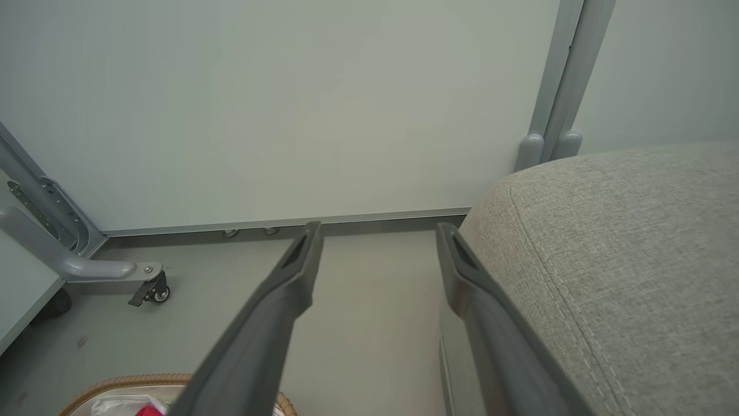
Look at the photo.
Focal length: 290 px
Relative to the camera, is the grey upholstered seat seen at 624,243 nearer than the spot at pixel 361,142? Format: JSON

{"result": true}

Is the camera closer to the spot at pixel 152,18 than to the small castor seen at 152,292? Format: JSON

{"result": true}

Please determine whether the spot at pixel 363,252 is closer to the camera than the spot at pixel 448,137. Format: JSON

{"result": false}

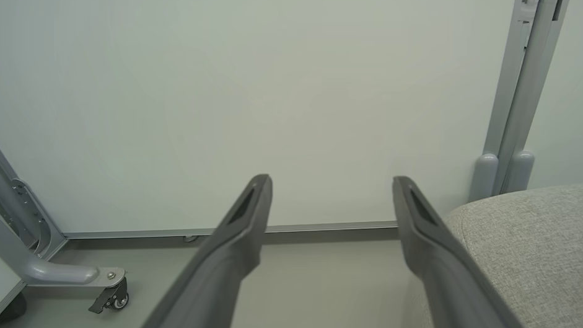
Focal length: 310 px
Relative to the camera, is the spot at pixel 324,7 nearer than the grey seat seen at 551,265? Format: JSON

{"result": false}

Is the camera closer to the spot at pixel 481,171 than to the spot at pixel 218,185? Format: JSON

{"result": true}

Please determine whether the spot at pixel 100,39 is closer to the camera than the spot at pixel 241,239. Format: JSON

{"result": false}

